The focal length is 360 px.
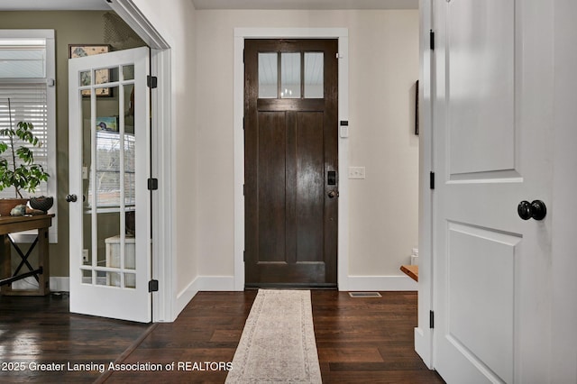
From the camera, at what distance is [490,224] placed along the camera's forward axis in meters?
1.35

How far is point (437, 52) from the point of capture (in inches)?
71.9

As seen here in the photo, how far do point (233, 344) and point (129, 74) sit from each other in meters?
2.03

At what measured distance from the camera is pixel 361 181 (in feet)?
11.2

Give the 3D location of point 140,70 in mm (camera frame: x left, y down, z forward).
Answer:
(1069, -874, 2562)

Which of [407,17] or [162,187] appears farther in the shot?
[407,17]

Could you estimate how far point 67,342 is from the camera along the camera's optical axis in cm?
224

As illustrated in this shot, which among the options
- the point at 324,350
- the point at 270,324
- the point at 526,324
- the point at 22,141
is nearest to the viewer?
the point at 526,324

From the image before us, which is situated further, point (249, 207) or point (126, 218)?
point (249, 207)

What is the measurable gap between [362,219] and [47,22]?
354cm

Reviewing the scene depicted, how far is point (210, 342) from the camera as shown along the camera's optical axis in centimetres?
222

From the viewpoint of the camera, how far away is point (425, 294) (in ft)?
6.35

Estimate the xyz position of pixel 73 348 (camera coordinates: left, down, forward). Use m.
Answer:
(1.31, 0.95, 2.16)

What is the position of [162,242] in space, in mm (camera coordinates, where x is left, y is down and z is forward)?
(912, 363, 2576)

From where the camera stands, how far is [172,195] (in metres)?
2.62

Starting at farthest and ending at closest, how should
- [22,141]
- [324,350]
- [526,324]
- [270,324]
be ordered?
[22,141] > [270,324] > [324,350] > [526,324]

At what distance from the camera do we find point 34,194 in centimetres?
339

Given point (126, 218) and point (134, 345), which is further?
point (126, 218)

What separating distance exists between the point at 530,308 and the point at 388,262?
91.6 inches

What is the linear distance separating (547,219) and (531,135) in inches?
10.6

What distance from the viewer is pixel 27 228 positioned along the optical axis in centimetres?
304

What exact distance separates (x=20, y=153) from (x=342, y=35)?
310 centimetres

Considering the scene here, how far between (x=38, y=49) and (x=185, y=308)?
112 inches
